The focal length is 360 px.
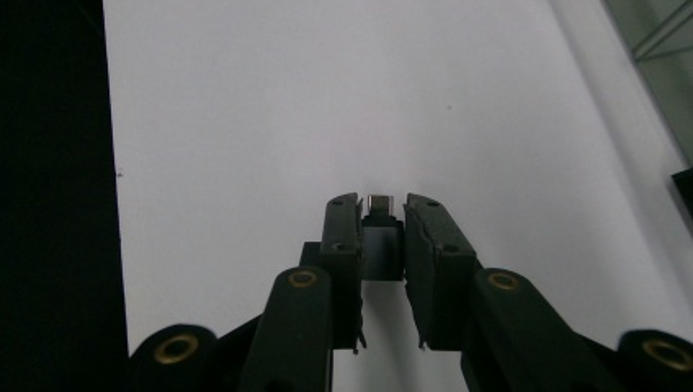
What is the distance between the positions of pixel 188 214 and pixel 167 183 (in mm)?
16

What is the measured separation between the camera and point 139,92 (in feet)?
0.481

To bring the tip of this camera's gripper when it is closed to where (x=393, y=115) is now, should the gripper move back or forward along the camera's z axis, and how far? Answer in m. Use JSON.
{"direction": "forward", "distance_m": 0.024}

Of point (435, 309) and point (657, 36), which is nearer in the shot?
point (435, 309)

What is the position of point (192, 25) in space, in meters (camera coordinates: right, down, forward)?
(-0.067, -0.074, 0.153)

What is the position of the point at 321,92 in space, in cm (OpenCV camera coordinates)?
(-1.0, -4.1, 14.1)

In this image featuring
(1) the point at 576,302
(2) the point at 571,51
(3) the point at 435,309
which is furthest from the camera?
(2) the point at 571,51

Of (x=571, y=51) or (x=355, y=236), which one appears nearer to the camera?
(x=355, y=236)

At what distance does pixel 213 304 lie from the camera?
124mm

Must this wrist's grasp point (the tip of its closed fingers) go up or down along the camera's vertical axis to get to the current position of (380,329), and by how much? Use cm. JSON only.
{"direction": "down", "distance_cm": 3.8}

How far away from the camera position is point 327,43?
0.146 metres

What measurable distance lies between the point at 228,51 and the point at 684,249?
0.598 ft

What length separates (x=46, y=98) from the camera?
15.1cm

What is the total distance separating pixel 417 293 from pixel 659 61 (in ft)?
0.402

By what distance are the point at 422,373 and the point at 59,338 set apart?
0.127 metres

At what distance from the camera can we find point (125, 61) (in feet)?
0.495

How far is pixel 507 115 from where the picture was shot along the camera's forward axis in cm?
13.3

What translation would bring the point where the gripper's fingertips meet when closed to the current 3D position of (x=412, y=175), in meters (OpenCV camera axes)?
(0.016, -0.014, 0.018)

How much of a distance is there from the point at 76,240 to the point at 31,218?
22 mm

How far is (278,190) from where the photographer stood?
13.2cm

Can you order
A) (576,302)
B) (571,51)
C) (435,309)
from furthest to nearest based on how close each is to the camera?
(571,51) → (576,302) → (435,309)

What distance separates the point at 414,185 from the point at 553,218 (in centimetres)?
4.9

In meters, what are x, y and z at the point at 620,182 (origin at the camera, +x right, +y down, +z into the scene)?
(0.096, -0.005, 0.124)

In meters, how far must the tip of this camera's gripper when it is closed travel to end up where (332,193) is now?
0.024

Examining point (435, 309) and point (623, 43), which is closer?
point (435, 309)

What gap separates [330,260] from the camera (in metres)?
0.073

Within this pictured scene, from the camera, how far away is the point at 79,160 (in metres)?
0.143
